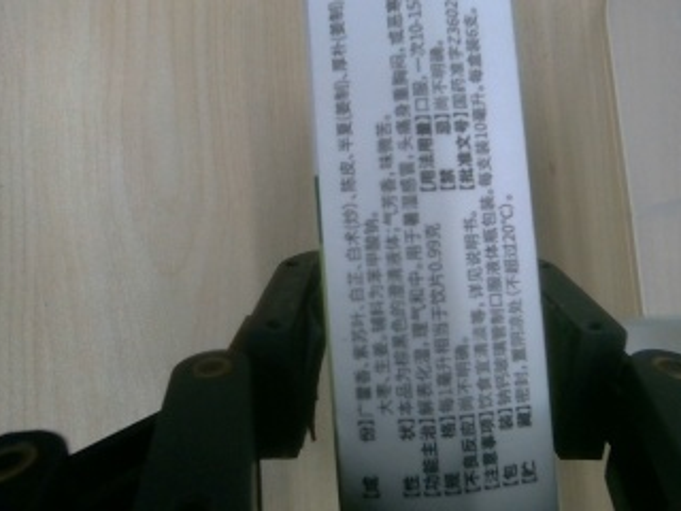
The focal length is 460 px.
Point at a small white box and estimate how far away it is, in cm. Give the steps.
Pixel: (420, 192)
Edges: (325, 263), (535, 247)
Span in the image = √((535 - 325)² + (263 - 247)²) = 211 px
Actual span ≈ 2.6 cm
Distance from the camera = focal length · actual span / span in the image = 460 · 2.6 / 211 = 5.7 cm
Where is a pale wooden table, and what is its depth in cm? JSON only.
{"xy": [135, 160], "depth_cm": 15.0}
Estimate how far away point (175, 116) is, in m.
0.151
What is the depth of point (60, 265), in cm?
15.0
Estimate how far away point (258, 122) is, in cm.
15.1
